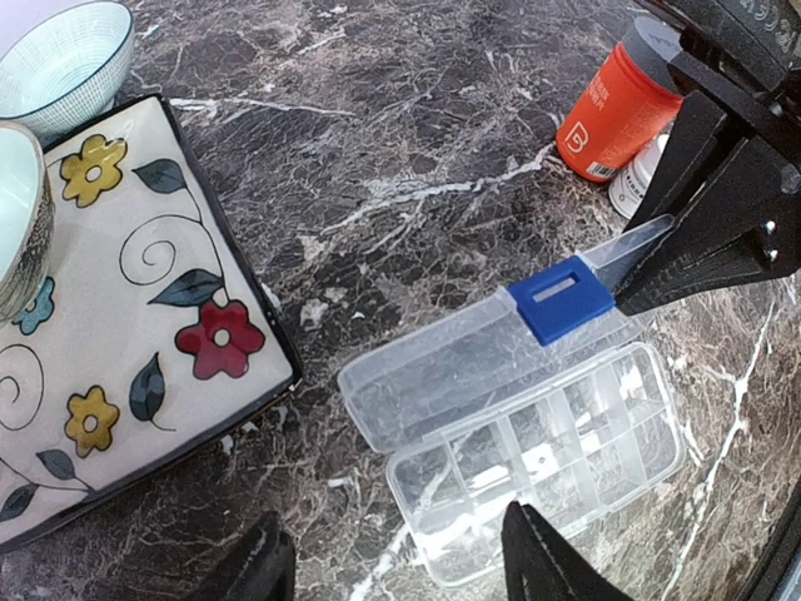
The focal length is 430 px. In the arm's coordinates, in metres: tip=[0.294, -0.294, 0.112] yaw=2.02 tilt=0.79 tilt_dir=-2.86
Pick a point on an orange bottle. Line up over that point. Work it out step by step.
Orange bottle: pixel (632, 99)
Spot straight below the gripper: (364, 494)
Gap right in the image ~ 0.138 m
Gap up in the image ~ 0.188 m
Image right, in the arm's axes = (cos(yaw), sin(yaw)) = (cos(2.02), sin(2.02)) = (-0.434, 0.901)
Image up, in the arm's axes = (-sin(yaw), cos(yaw)) = (-0.901, -0.434)
Move = gap right * image right + gap up * image up = 0.138 * (-0.434, 0.901) + 0.188 * (-0.901, -0.434) = (-0.229, 0.043) m
Goal = tip + move = (0.294, -0.294) + (-0.229, 0.043) = (0.065, -0.251) m
Length of the move = sqrt((-0.229)**2 + 0.043**2) = 0.233 m
Lined up before moving (within 0.02 m)? 0.233 >= 0.02, so no
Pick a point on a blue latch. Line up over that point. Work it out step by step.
Blue latch: pixel (563, 297)
Spot straight below the gripper: (364, 494)
Gap right in the image ~ 0.043 m
Gap up in the image ~ 0.056 m
Image right, in the arm's axes = (cos(yaw), sin(yaw)) = (cos(2.02), sin(2.02)) = (-0.434, 0.901)
Image up, in the arm's axes = (-sin(yaw), cos(yaw)) = (-0.901, -0.434)
Move = gap right * image right + gap up * image up = 0.043 * (-0.434, 0.901) + 0.056 * (-0.901, -0.434) = (-0.069, 0.014) m
Goal = tip + move = (0.294, -0.294) + (-0.069, 0.014) = (0.225, -0.280) m
Length of the move = sqrt((-0.069)**2 + 0.014**2) = 0.070 m
Lined up before moving (within 0.02 m)? 0.070 >= 0.02, so no
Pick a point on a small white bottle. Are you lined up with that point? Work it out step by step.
Small white bottle: pixel (630, 187)
Spot straight below the gripper: (364, 494)
Gap right in the image ~ 0.164 m
Gap up in the image ~ 0.167 m
Image right, in the arm's axes = (cos(yaw), sin(yaw)) = (cos(2.02), sin(2.02)) = (-0.434, 0.901)
Image up, in the arm's axes = (-sin(yaw), cos(yaw)) = (-0.901, -0.434)
Move = gap right * image right + gap up * image up = 0.164 * (-0.434, 0.901) + 0.167 * (-0.901, -0.434) = (-0.222, 0.075) m
Goal = tip + move = (0.294, -0.294) + (-0.222, 0.075) = (0.072, -0.219) m
Length of the move = sqrt((-0.222)**2 + 0.075**2) = 0.234 m
Lined up (within 0.02 m)? 0.234 >= 0.02, so no
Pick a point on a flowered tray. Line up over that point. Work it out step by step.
Flowered tray: pixel (148, 344)
Spot straight below the gripper: (364, 494)
Gap right in the image ~ -0.106 m
Gap up in the image ~ 0.066 m
Image right, in the arm's axes = (cos(yaw), sin(yaw)) = (cos(2.02), sin(2.02)) = (-0.434, 0.901)
Image up, in the arm's axes = (-sin(yaw), cos(yaw)) = (-0.901, -0.434)
Move = gap right * image right + gap up * image up = -0.106 * (-0.434, 0.901) + 0.066 * (-0.901, -0.434) = (-0.013, -0.124) m
Goal = tip + move = (0.294, -0.294) + (-0.013, -0.124) = (0.281, -0.418) m
Length of the move = sqrt((-0.013)**2 + (-0.124)**2) = 0.125 m
Lined up before moving (within 0.02 m)? 0.125 >= 0.02, so no
